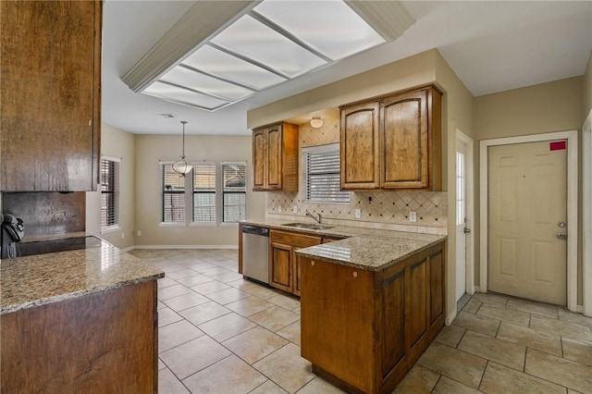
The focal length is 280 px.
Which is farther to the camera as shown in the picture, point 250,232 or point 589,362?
point 250,232

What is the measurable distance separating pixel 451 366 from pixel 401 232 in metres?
1.35

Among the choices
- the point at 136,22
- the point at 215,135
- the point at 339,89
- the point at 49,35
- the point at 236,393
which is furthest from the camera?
the point at 215,135

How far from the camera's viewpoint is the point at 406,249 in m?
2.28

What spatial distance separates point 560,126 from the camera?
11.1ft

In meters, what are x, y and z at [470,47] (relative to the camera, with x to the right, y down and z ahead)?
(1.65, -1.42, 2.70)

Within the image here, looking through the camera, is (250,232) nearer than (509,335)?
No

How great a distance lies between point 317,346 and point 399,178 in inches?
70.9

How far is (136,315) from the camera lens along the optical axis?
1.29 m

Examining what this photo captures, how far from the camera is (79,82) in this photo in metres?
1.32

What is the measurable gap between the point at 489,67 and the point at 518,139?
3.75 feet

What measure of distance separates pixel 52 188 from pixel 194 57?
1.73 metres

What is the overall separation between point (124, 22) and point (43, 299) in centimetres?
232

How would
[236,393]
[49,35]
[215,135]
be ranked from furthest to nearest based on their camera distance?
1. [215,135]
2. [236,393]
3. [49,35]

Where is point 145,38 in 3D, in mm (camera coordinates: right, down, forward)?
(-1368, -1444, 2590)

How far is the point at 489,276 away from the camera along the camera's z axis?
3.91m

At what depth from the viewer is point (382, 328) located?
1.87 m

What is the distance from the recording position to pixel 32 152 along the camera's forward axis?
1.20 metres

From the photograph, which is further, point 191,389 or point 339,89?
point 339,89

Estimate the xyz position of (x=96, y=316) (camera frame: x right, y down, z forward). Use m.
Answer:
(-0.82, 0.49, 1.17)

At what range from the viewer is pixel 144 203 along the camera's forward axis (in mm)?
6930

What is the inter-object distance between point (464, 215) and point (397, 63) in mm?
2205

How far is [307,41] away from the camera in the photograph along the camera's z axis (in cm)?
229
